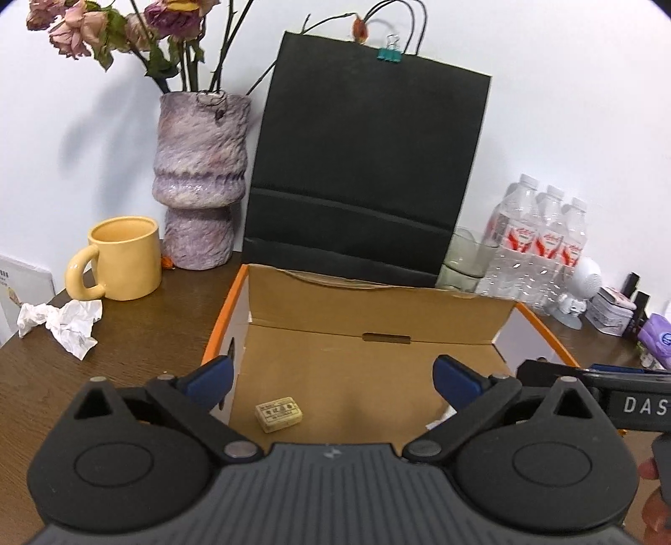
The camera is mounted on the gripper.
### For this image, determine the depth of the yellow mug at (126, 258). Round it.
Measured from the camera, the yellow mug at (126, 258) is 29 cm away.

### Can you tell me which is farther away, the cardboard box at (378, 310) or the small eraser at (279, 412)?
When the cardboard box at (378, 310) and the small eraser at (279, 412) are compared by camera distance, the farther is the cardboard box.

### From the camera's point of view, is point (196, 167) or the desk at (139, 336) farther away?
Ranking the desk at (139, 336) and point (196, 167) by depth, the farther comes out as point (196, 167).

